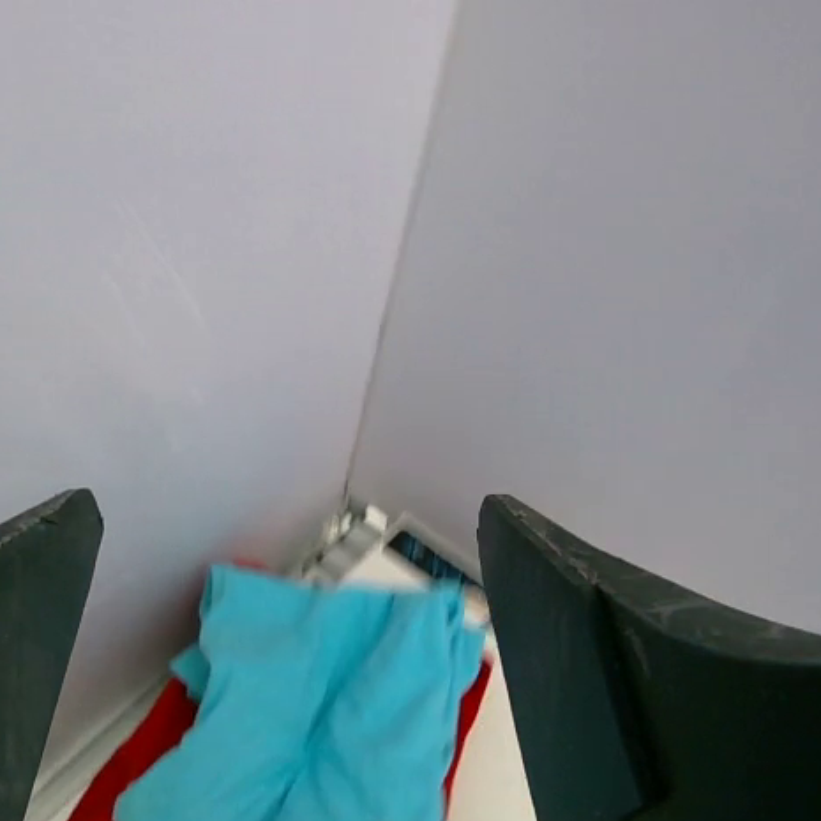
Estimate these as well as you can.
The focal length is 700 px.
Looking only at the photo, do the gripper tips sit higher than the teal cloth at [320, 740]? Yes.
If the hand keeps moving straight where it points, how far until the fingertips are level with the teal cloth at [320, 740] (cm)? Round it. The teal cloth at [320, 740]: 3 cm.
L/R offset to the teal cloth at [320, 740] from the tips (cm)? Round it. It's 1 cm to the right.
